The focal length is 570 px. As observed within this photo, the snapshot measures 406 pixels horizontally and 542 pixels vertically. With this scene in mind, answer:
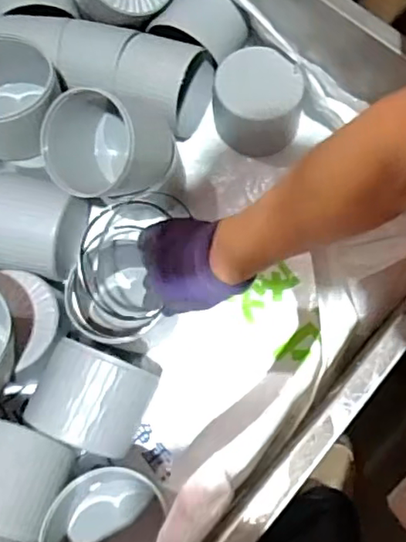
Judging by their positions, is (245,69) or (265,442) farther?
(245,69)

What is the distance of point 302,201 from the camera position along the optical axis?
37.1 centimetres

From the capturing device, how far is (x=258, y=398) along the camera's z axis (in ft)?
2.047

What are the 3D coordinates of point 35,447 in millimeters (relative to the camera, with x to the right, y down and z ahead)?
(-144, 153, 542)

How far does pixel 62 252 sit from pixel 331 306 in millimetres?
308

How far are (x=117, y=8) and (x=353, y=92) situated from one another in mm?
278

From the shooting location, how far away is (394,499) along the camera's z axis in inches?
19.60

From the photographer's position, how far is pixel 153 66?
63.1 cm

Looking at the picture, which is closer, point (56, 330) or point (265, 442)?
point (265, 442)

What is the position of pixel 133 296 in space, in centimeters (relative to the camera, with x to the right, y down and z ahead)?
(-7.6, 2.7, 67.5)

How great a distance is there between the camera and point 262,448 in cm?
51.7

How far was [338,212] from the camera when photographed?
14.24 inches

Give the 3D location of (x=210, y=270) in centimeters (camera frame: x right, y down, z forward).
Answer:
(0.8, -0.1, 49.0)

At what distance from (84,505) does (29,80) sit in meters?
0.448

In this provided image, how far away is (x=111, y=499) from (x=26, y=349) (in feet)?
0.567

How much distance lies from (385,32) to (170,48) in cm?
24.7

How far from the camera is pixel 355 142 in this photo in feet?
1.077

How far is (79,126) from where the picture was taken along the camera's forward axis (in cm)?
63.2

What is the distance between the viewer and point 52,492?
53.2 centimetres

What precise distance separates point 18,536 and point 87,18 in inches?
21.58

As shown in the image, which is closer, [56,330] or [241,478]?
[241,478]
